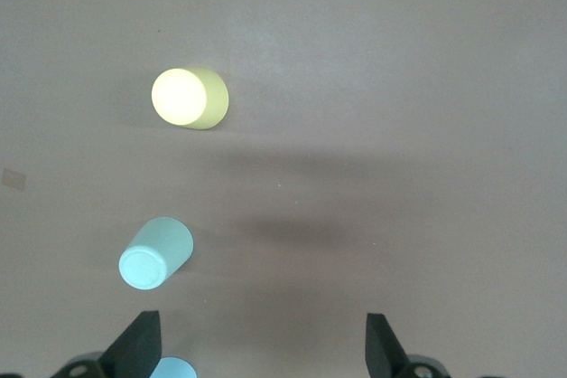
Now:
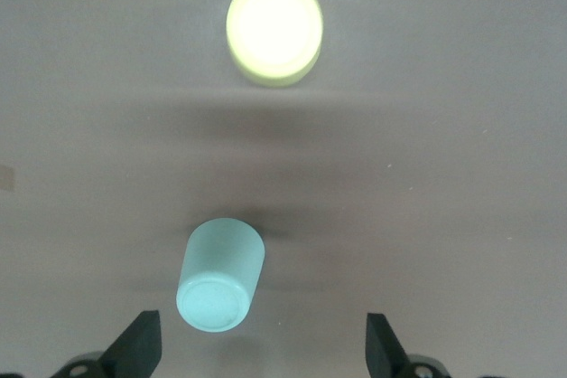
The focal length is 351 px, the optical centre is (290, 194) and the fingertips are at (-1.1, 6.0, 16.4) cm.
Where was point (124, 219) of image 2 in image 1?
[96, 213]
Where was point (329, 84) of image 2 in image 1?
[234, 128]
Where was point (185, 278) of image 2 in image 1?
[126, 249]
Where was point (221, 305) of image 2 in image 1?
[147, 269]
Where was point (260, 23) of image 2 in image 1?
[169, 95]
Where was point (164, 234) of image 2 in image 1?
[123, 226]
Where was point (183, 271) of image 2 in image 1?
[127, 246]
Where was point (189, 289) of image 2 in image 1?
[127, 256]
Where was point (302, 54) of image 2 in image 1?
[194, 113]
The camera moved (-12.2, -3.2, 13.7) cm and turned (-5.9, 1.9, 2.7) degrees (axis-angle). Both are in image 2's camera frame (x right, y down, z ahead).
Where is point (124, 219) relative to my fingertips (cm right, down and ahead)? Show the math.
Match in image 1: (96, 213)
Lens distortion: small
Without the rotation = (96, 213) rotated by (5.9, -1.9, -2.7) degrees = (81, 186)
Parallax in x = 81 − 124 = -43 px
Pixels from centre = 81 − 290 = -209 px
Depth = (focal length × move right − pixels from centre × move ahead) ÷ parallax = (351 × (-12.2) − (-209) × 13.7) ÷ (-43) = (-4282.2 − (-2863.3)) ÷ (-43) = -1418.9 ÷ (-43) = 33.0 cm
Right of the camera ≈ -15.8 cm
Down from the camera ≈ 2.4 cm
Offset = (right, down, depth) − fingertips = (-15.8, 2.4, 33.0) − (-1.1, 6.0, 16.4) = (-14.7, -3.6, 16.6) cm
Between the fingers? no
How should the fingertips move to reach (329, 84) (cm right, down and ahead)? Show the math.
Match in image 1: (234, 128)
Lens distortion: small
Without the rotation = (234, 128) rotated by (5.9, -1.9, -2.7) degrees = (216, 92)
Parallax in x = 216 − 329 = -113 px
Pixels from centre = 216 − 290 = -74 px
Depth = (focal length × move right − pixels from centre × move ahead) ÷ parallax = (351 × (-12.2) − (-74) × 13.7) ÷ (-113) = (-4282.2 − (-1013.8)) ÷ (-113) = -3268.4 ÷ (-113) = 28.9 cm
Right of the camera = (x − centre x) × depth ÷ focal length = (329 − 290) × 28.9 ÷ 351 = 3.2 cm
Down from the camera = (y − centre y) × depth ÷ focal length = (84 − 194) × 28.9 ÷ 351 = -9.1 cm
Offset = (right, down, depth) − fingertips = (3.2, -9.1, 28.9) − (-1.1, 6.0, 16.4) = (4.3, -15.1, 12.5) cm
Between the fingers? no
